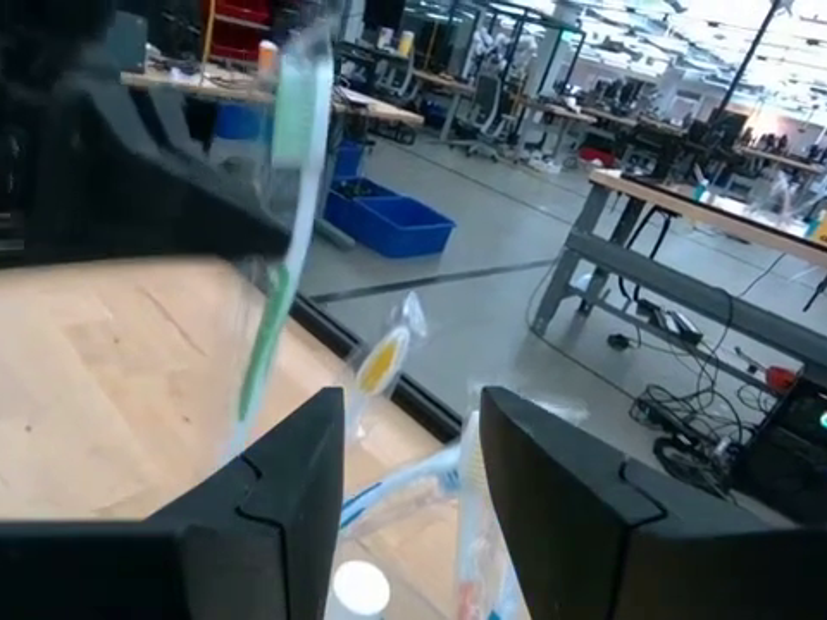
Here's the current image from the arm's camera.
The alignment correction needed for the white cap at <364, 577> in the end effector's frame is 1 cm left and 21 cm down.
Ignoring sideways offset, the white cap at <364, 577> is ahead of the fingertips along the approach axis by 15 cm.
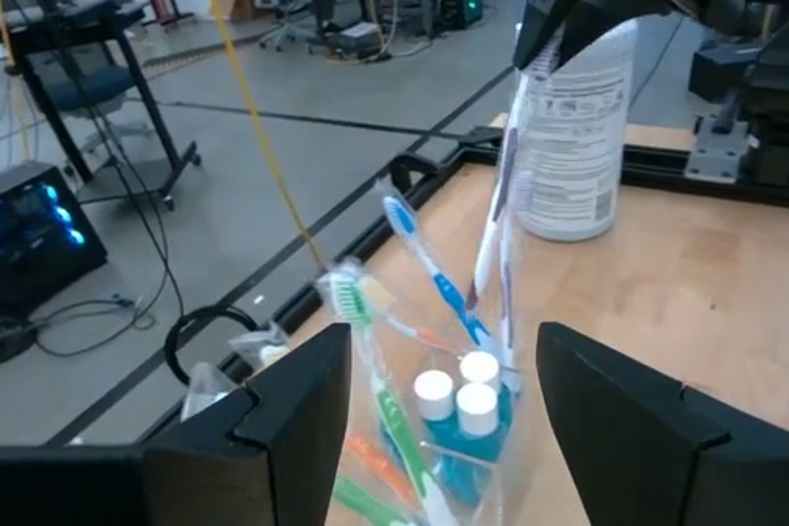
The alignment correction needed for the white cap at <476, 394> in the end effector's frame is 3 cm right and 12 cm down.
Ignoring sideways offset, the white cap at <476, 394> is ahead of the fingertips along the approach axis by 14 cm.
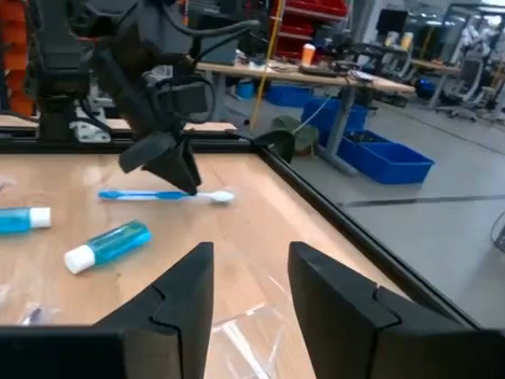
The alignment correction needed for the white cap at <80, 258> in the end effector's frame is 14 cm left and 12 cm down.
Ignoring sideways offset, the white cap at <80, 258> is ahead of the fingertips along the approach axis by 20 cm.
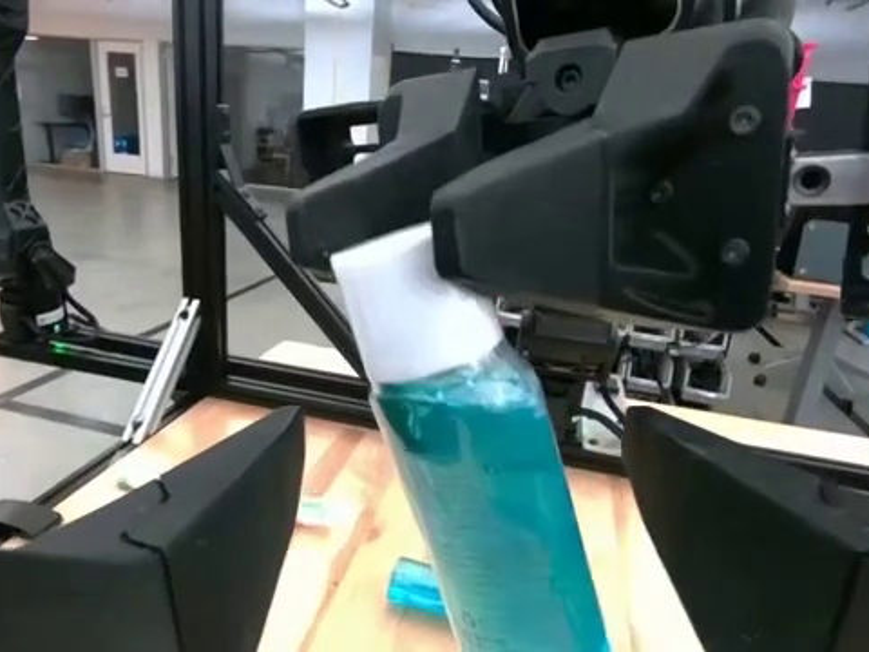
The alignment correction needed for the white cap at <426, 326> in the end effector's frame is 1 cm left and 3 cm up.
